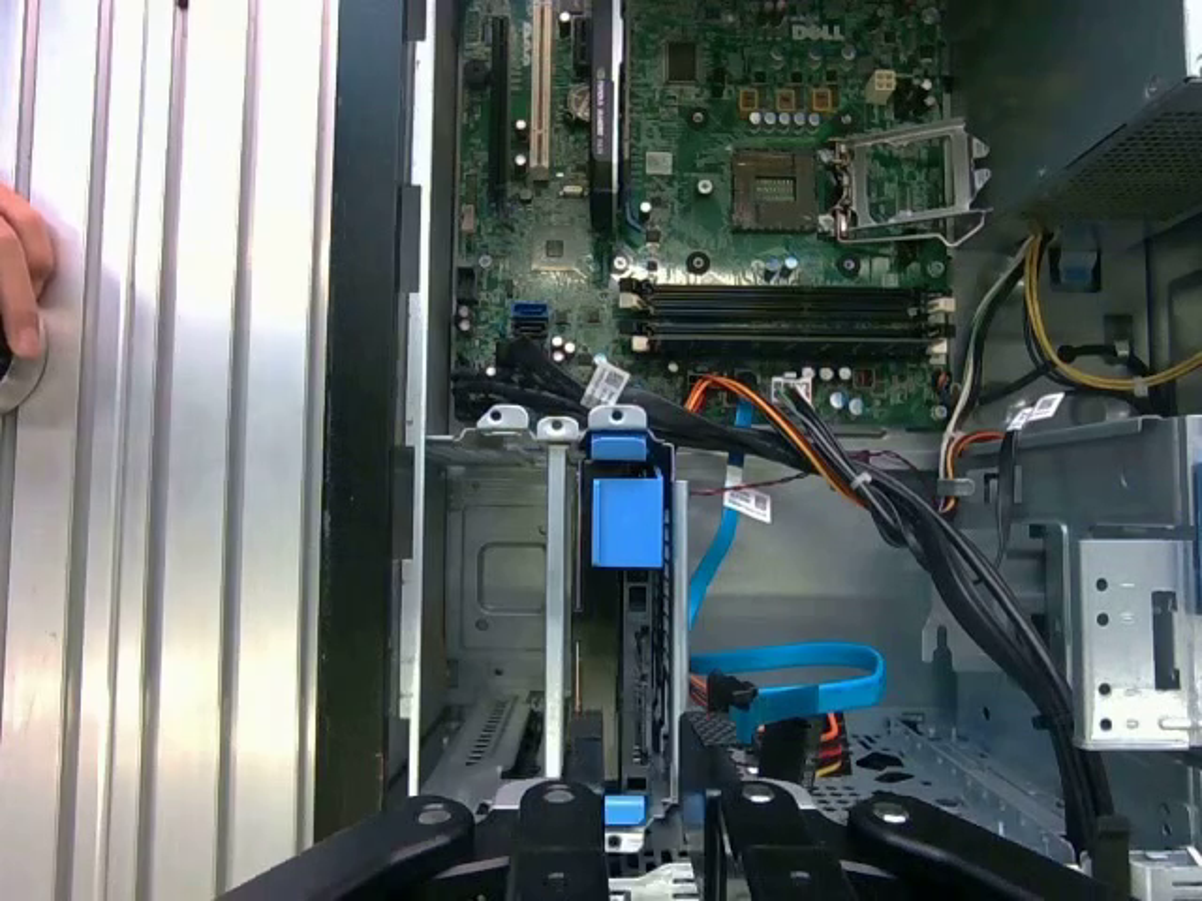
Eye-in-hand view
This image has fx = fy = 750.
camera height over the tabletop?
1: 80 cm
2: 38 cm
2
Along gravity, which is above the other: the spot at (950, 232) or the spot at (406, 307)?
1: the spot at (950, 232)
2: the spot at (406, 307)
2
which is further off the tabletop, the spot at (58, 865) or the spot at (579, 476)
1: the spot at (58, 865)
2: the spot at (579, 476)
2
